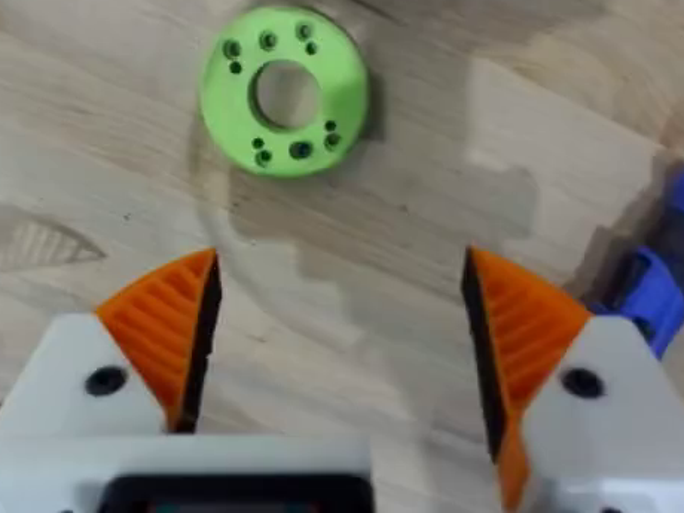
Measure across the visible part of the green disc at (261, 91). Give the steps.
True span ~ 8.6 cm
Opposite edges: (199, 91), (368, 91)
Span in the image = 368 - 199 = 169 px
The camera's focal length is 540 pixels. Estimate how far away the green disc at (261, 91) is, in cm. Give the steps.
Distance = focal length * true span / span in the image = 540 * 8.6 / 169 = 27.5 cm
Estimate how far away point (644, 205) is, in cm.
32.1
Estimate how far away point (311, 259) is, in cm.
33.3
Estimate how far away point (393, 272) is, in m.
0.336
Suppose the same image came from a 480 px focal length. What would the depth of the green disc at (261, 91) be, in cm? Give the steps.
Distance = focal length * true span / span in the image = 480 * 8.6 / 169 = 24.4 cm
